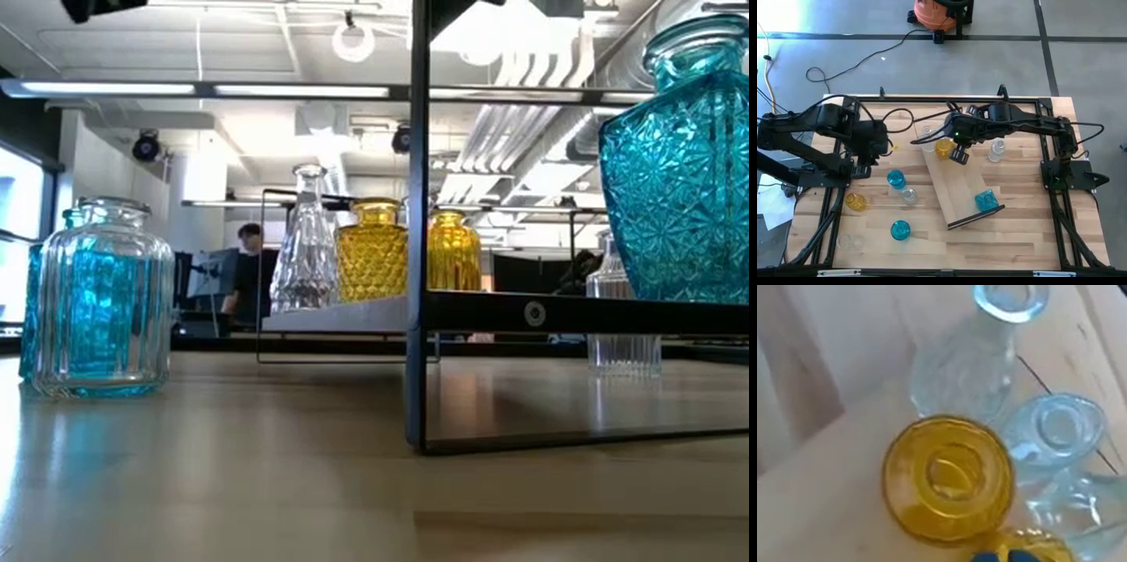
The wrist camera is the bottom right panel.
Q: Find the distance between the amber vase located at <948, 481> and the camera. Give it in inches. A rough figure will do. Digits only.
A: 10
Q: For my lab report, what is the width of the amber vase located at <948, 481>? Give it in inches. A rough figure will do. Digits only.
A: 3
